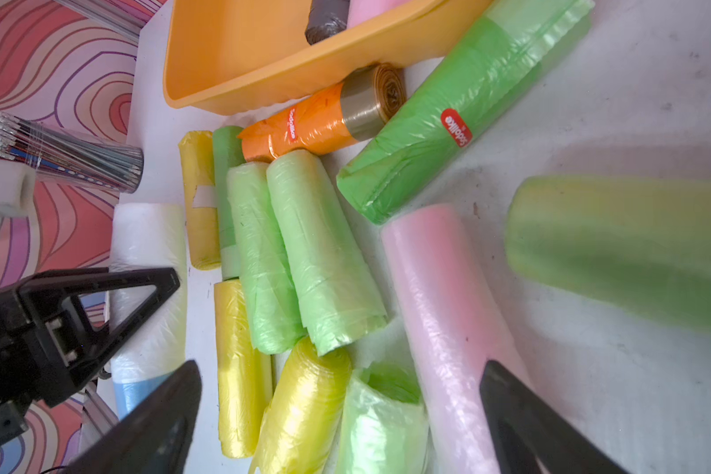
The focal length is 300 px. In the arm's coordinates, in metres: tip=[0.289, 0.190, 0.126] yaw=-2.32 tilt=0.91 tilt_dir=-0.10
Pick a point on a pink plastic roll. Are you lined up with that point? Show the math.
Pink plastic roll: at (448, 311)
Going straight down, the gripper lands at: (429, 342)
Offset right in the image ≈ 0.010 m
Offset up in the image ≈ 0.015 m
Image right, in the arm's axes = (cos(yaw), sin(yaw)) = (cos(-2.32), sin(-2.32)) = (-0.681, -0.732)
Image up, in the arm's axes = (-sin(yaw), cos(yaw)) = (0.732, -0.681)
Move = offset right · image right + offset up · image up = 0.010 · (-0.681, -0.732) + 0.015 · (0.732, -0.681) = (0.004, -0.018) m
New position = tip + move = (0.289, 0.190) + (0.004, -0.018) = (0.293, 0.172) m
Length of the move = √(0.004² + (-0.018)²) = 0.018 m
Lined up (within 0.02 m)? 0.018 < 0.02, so yes
